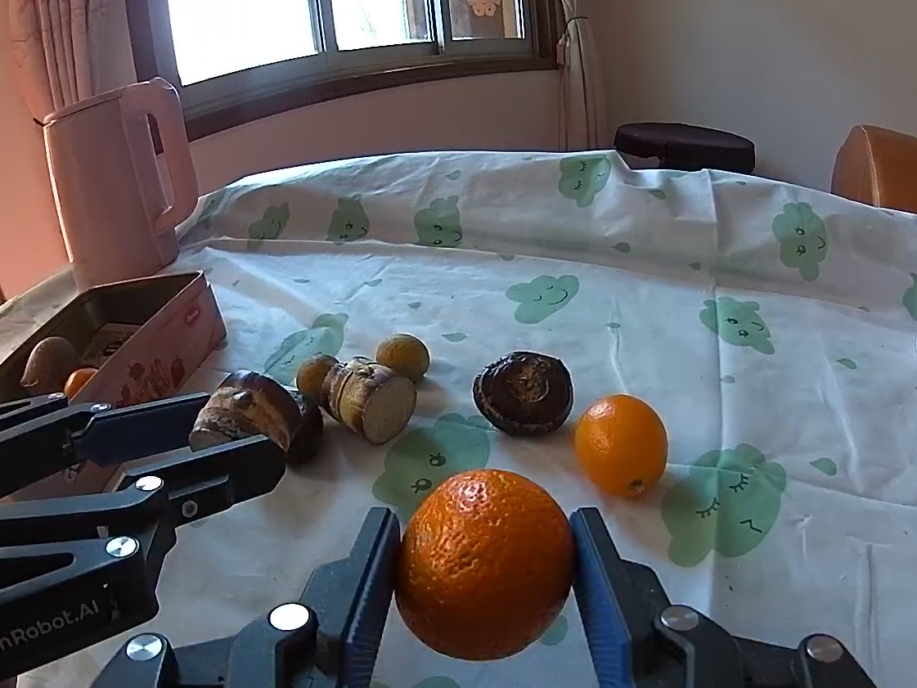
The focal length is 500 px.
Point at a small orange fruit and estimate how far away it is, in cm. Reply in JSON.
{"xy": [484, 568], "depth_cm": 9.4}
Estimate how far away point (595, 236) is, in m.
0.348
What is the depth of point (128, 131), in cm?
36.1
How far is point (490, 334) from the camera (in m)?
0.284
